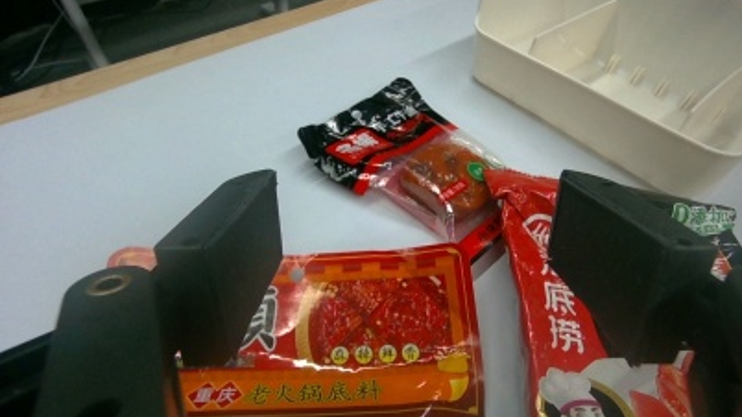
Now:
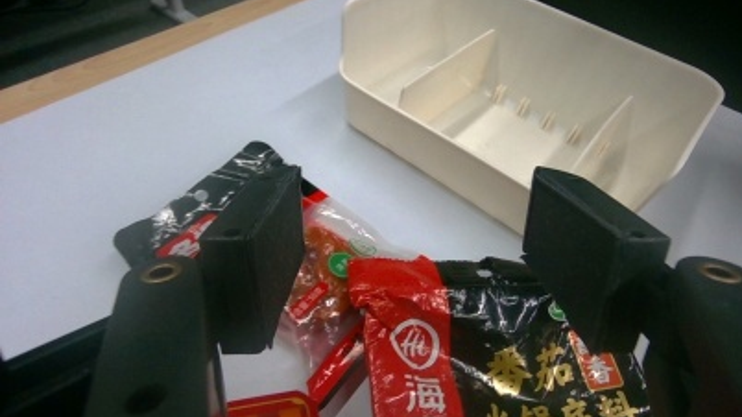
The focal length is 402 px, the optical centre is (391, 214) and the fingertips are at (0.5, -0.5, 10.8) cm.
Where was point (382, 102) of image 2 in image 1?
[514, 50]
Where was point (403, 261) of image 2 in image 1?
[530, 173]
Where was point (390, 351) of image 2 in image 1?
[525, 234]
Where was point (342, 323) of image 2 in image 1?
[478, 214]
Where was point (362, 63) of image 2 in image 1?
[494, 22]
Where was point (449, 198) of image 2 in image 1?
[564, 142]
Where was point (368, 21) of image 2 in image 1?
out of view
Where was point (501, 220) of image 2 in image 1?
[615, 161]
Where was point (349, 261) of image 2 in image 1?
[483, 169]
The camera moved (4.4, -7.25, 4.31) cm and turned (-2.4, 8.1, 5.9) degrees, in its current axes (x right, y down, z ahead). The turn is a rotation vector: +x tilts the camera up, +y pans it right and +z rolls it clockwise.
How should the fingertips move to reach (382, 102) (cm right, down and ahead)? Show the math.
In image 1: (514, 50)
Lens distortion: small
Without the rotation = (514, 50) rotated by (2.4, -8.1, -5.9) degrees = (438, 26)
Shift in y = 26 - 102 = -76 px
Pixels from centre = 26 - 214 = -188 px
Depth = (focal length * move down - pixels from centre * move ahead) / shift = (402 * (-7.25) - (-188) * 4.31) / (-76) = (-2914.5 - (-810.28)) / (-76) = -2104.22 / (-76) = 27.7 cm
Right of the camera = (x - centre x) * depth / focal length = (382 - 391) * 27.7 / 402 = -0.6 cm
Down from the camera = (y - centre y) * depth / focal length = (102 - 214) * 27.7 / 402 = -7.7 cm
Offset = (right, down, depth) - fingertips = (-0.6, -7.7, 27.7) - (0.5, -0.5, 10.8) = (-1.1, -7.2, 16.9) cm
If I closed now, would that point be between the fingertips? no
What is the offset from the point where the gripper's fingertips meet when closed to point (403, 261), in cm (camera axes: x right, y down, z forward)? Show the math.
In image 1: (530, 173)
Lens distortion: small
Without the rotation = (530, 173) rotated by (2.4, -8.1, -5.9) degrees = (464, 147)
Shift in y = 147 - 261 = -114 px
Pixels from centre = 147 - 214 = -67 px
Depth = (focal length * move down - pixels from centre * move ahead) / shift = (402 * (-7.25) - (-67) * 4.31) / (-114) = (-2914.5 - (-288.77)) / (-114) = -2625.73 / (-114) = 23.0 cm
Right of the camera = (x - centre x) * depth / focal length = (403 - 391) * 23.0 / 402 = 0.7 cm
Down from the camera = (y - centre y) * depth / focal length = (261 - 214) * 23.0 / 402 = 2.7 cm
Offset = (right, down, depth) - fingertips = (0.7, 2.7, 23.0) - (0.5, -0.5, 10.8) = (0.2, 3.2, 12.2) cm
If I closed now, would that point be between the fingertips? no
